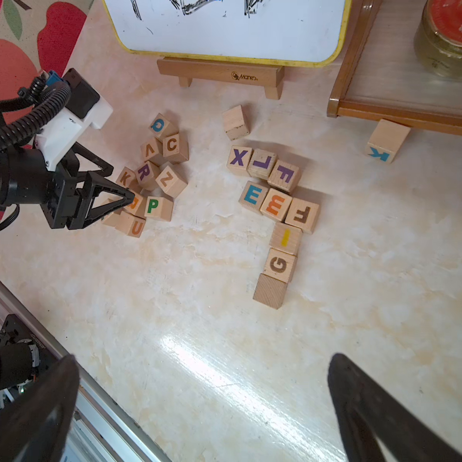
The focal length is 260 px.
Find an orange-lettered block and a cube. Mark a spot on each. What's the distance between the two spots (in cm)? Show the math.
Orange-lettered block: pixel (277, 201), depth ~ 30.8 cm
Cube: pixel (233, 118), depth ~ 35.7 cm
Offset in the image plane ~ 12.0 cm
Depth offset = 35.7 - 30.8 = 4.9 cm
Total distance = sqrt(offset in the image plane**2 + depth offset**2) = sqrt(12.0**2 + 4.9**2) = 13.0 cm
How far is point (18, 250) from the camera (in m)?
0.543
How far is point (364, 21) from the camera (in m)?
0.294
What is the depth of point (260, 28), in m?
0.305
